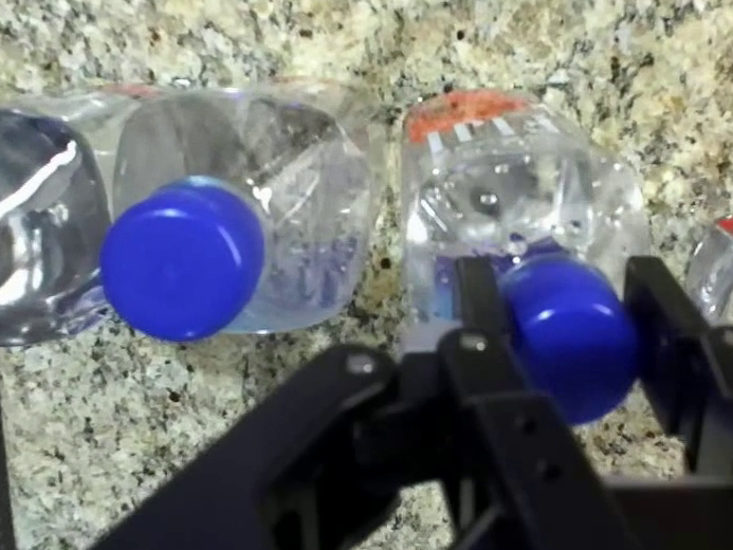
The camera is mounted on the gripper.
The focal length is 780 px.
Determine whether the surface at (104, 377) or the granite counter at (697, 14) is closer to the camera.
The granite counter at (697, 14)
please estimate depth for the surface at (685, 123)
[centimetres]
31.1 centimetres
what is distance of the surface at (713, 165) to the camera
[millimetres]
315 millimetres
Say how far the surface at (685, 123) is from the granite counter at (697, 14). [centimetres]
4.4 centimetres
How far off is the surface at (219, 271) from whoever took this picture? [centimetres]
14.7 centimetres
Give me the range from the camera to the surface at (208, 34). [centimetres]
31.6 centimetres
